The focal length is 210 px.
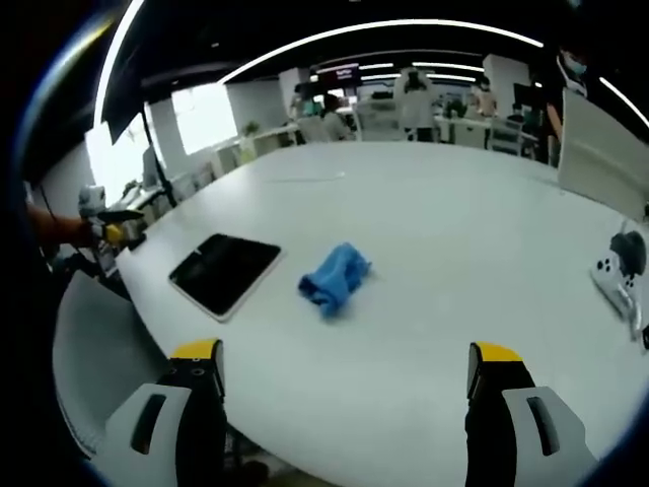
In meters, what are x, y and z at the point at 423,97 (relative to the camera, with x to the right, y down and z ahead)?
(0.944, -1.624, 1.746)

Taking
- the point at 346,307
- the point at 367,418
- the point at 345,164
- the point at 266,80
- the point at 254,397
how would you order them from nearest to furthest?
the point at 367,418 → the point at 254,397 → the point at 346,307 → the point at 345,164 → the point at 266,80

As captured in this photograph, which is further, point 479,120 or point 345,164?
point 479,120

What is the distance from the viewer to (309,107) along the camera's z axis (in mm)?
3578

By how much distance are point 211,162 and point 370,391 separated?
18.129ft

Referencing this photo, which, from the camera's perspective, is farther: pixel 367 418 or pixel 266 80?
pixel 266 80

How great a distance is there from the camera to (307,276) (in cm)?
25.6

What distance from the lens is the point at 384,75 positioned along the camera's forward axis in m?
3.902

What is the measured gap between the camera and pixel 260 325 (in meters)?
0.242

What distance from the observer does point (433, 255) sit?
0.967 feet

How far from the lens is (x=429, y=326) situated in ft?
0.680

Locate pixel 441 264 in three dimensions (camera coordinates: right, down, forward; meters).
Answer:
(0.149, 0.022, 0.276)

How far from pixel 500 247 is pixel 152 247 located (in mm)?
881

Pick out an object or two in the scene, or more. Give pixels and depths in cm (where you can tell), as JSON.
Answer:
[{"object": "mirror", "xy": [225, 274]}, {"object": "white game controller", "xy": [619, 276]}, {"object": "white partition", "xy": [603, 152]}, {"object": "crumpled blue cloth", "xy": [335, 276], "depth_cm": 25.1}]

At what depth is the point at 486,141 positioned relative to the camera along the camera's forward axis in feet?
6.777

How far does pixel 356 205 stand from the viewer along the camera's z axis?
449 millimetres

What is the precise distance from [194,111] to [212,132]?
80.1 centimetres

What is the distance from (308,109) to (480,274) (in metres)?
4.443
